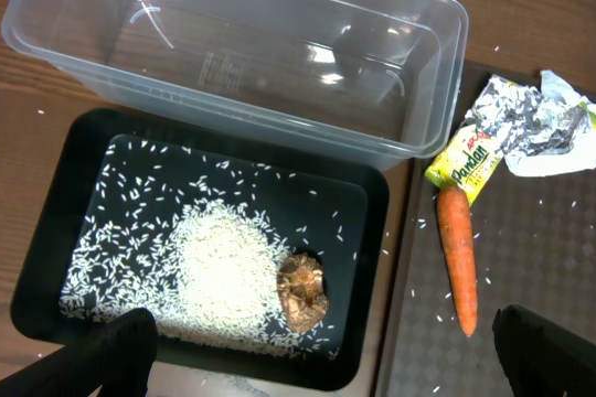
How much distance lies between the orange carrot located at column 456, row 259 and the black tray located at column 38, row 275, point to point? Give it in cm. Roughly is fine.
approx. 35cm
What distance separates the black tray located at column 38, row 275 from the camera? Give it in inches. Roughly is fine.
approx. 11in
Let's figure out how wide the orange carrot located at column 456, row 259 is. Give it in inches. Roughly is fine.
approx. 1in
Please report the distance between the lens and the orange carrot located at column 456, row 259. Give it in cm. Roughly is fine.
approx. 32cm
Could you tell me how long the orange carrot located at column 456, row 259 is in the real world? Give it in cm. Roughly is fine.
approx. 13cm
